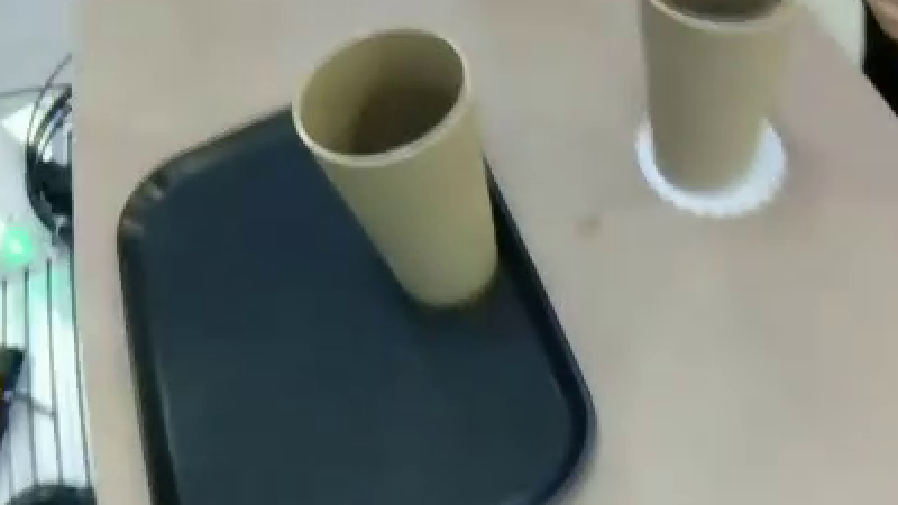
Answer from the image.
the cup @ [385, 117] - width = 0.073m.
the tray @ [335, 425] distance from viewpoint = 0.476m.
